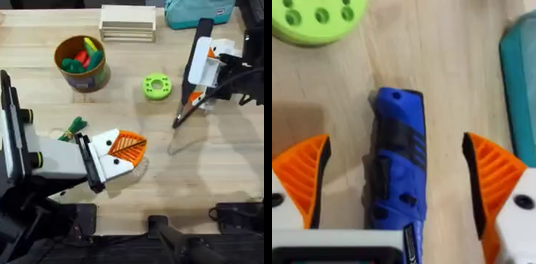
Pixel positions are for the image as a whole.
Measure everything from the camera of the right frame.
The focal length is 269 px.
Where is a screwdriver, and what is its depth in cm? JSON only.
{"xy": [395, 157], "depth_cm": 21.1}
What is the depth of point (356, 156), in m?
0.23
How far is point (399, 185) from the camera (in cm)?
21.1
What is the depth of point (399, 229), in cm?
21.1
